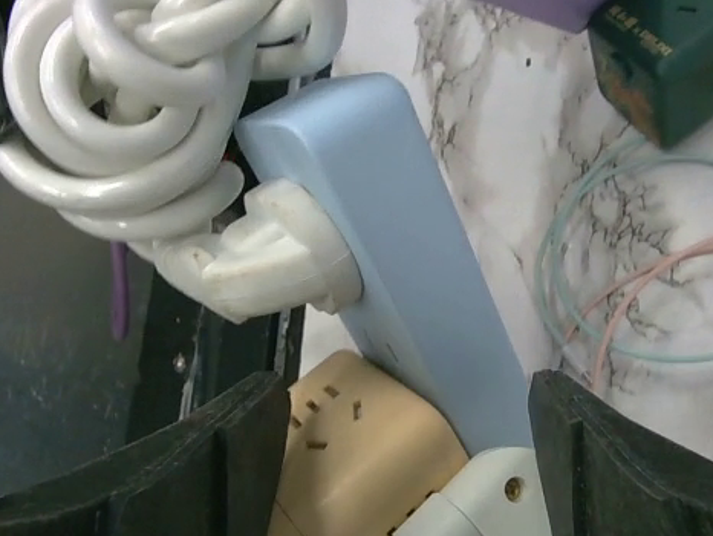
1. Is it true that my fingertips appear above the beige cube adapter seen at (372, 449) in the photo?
Yes.
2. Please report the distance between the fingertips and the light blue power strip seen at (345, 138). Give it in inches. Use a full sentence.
Measured at the fingertips, my distance to the light blue power strip is 2.5 in.
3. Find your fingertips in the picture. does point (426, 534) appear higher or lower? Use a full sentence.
Point (426, 534) is lower in the picture.
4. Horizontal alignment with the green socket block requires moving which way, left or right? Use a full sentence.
The lateral correction needed for the green socket block is to the right.
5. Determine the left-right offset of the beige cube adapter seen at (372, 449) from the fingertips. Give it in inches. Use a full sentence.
The left-right offset of the beige cube adapter with respect to the end effector is 0.3 in left.
